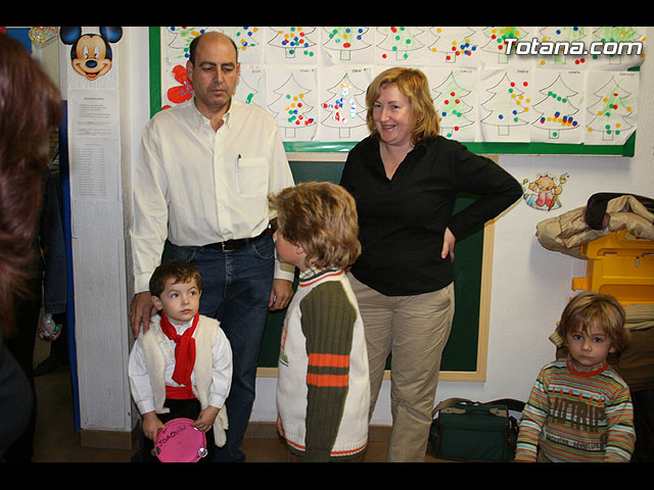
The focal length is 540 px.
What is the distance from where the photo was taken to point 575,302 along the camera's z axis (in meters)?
2.08

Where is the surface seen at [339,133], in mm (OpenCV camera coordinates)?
(62, -541, 2623)

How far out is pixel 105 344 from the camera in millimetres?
2621

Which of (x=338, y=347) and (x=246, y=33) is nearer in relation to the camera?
(x=338, y=347)

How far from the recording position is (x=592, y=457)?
196cm

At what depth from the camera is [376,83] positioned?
80.0 inches

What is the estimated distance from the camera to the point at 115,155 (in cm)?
250

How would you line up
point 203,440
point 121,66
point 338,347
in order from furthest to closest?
point 121,66 > point 203,440 > point 338,347

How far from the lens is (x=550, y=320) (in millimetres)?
2756

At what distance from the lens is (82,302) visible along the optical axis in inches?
103

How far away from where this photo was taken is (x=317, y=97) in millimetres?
2596

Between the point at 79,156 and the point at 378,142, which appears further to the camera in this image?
the point at 79,156

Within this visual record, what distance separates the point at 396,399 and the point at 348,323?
0.80 m

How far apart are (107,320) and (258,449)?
977mm

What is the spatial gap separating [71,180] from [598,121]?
2.51 m

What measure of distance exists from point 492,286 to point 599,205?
0.64 meters

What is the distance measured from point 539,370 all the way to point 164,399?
188cm

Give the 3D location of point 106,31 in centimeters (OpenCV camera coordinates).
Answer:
(-99, -96, 243)

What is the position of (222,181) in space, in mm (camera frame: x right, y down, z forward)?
(-419, -255, 2170)

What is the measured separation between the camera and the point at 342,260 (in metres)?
1.58

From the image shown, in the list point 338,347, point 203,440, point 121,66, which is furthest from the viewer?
point 121,66

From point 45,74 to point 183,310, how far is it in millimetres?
1101

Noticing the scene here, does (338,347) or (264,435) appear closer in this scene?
(338,347)
